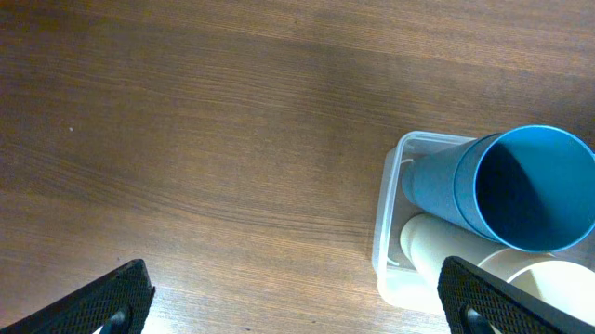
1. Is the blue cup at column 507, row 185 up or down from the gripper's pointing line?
down
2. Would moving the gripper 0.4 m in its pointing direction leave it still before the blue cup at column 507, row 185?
no
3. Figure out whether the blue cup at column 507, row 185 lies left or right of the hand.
right
